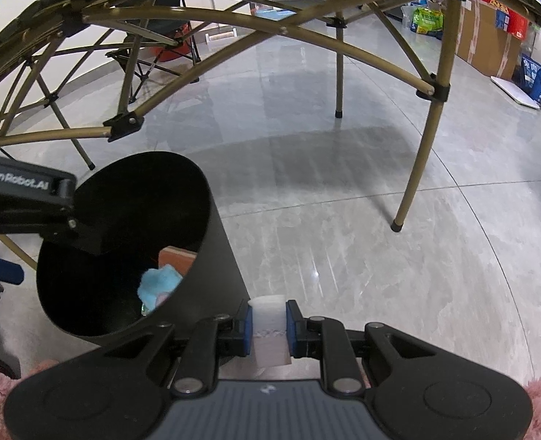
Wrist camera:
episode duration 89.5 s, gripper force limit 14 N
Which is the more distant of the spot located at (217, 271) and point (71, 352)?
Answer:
point (71, 352)
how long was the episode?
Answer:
89.5 s
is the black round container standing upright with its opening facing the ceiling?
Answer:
No, it's tipped over on its side.
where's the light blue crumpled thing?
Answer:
Inside the black container
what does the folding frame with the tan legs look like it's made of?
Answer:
Metal tubing with black plastic joints
